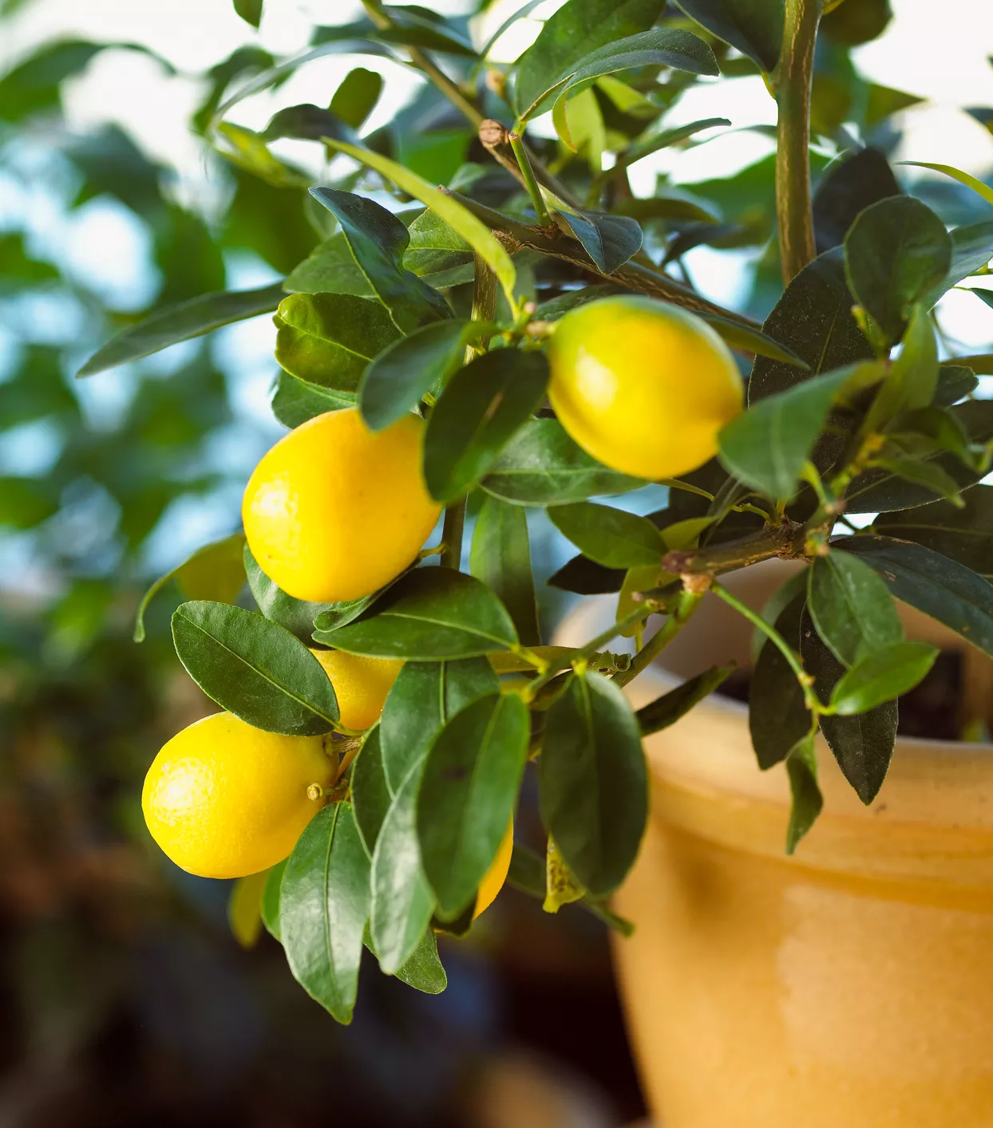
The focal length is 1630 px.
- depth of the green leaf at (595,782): 38.2cm
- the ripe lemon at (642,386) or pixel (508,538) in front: the ripe lemon at (642,386)
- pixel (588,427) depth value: 36.0cm
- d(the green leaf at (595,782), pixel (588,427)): 8.4cm
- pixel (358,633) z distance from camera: 41.4cm
